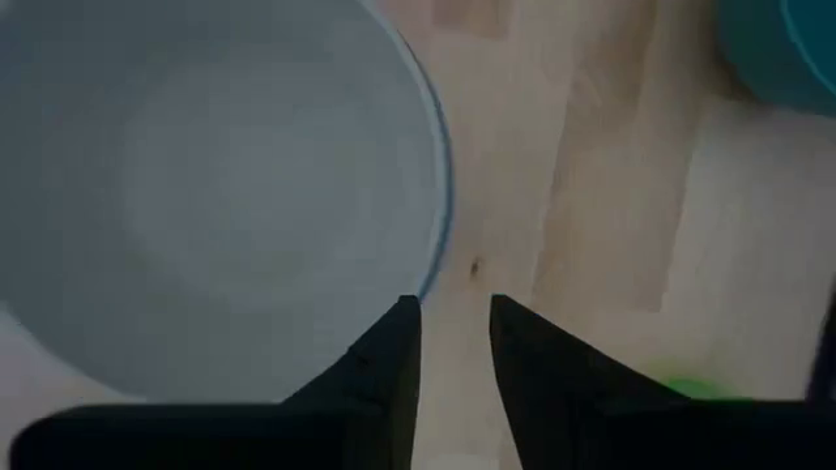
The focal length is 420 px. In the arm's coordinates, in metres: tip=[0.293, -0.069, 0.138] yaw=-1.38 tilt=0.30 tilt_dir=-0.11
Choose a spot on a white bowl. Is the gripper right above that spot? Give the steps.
White bowl: at (225, 167)
Where the gripper would land: (417, 255)
Gap right in the image ≈ -0.091 m
Gap up in the image ≈ 0.046 m
Image right, in the arm's axes = (cos(yaw), sin(yaw)) = (cos(-1.38), sin(-1.38)) = (0.190, -0.982)
Image up, in the arm's axes = (-sin(yaw), cos(yaw)) = (0.982, 0.190)
Move = gap right × image right + gap up × image up = -0.091 × (0.190, -0.982) + 0.046 × (0.982, 0.190) = (0.028, 0.098) m
Target = tip + move = (0.293, -0.069) + (0.028, 0.098) = (0.321, 0.029) m
Length of the move = √(0.028² + 0.098²) = 0.102 m
Lined up (within 0.02 m)? 0.102 ≥ 0.02, so no
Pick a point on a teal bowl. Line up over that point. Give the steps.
Teal bowl: at (776, 31)
Where the gripper would land: (417, 255)
Gap right in the image ≈ 0.162 m
Gap up in the image ≈ 0.107 m
Image right, in the arm's axes = (cos(yaw), sin(yaw)) = (cos(-1.38), sin(-1.38)) = (0.190, -0.982)
Image up, in the arm's axes = (-sin(yaw), cos(yaw)) = (0.982, 0.190)
Move = gap right × image right + gap up × image up = 0.162 × (0.190, -0.982) + 0.107 × (0.982, 0.190) = (0.136, -0.139) m
Target = tip + move = (0.293, -0.069) + (0.136, -0.139) = (0.429, -0.208) m
Length of the move = √(0.136² + (-0.139)²) = 0.194 m
Lined up before moving (within 0.02 m)? 0.194 ≥ 0.02, so no
